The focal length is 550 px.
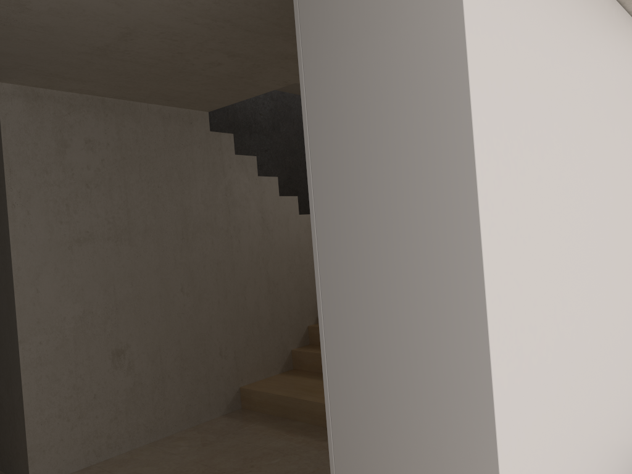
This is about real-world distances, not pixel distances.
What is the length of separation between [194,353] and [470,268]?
325cm

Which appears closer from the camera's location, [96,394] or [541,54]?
[541,54]

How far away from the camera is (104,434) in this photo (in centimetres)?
372

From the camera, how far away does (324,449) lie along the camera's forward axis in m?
3.61

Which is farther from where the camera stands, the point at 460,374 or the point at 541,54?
the point at 541,54

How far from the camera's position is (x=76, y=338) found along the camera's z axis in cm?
362

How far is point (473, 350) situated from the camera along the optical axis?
148cm

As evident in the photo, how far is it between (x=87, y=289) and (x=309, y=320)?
2.24m

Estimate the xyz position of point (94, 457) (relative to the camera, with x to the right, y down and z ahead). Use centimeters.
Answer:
(-148, 148, 366)

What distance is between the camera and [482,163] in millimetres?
1478

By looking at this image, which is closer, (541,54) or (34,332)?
(541,54)

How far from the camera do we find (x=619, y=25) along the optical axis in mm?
2792

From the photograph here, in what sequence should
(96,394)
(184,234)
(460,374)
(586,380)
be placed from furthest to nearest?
(184,234) > (96,394) > (586,380) > (460,374)

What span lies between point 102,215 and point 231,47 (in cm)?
155

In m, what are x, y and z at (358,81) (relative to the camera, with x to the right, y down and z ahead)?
(0.13, -0.48, 1.68)

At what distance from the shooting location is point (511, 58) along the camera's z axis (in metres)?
1.67

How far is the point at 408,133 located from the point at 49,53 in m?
2.28

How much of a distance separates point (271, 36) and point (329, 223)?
5.16 ft

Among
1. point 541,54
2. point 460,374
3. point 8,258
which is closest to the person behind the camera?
point 460,374

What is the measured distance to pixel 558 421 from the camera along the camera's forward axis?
1810mm

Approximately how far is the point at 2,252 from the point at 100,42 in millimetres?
1523

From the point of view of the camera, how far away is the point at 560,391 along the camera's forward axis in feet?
6.02

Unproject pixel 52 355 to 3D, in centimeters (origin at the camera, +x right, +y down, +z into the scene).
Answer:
(-168, 76, 350)
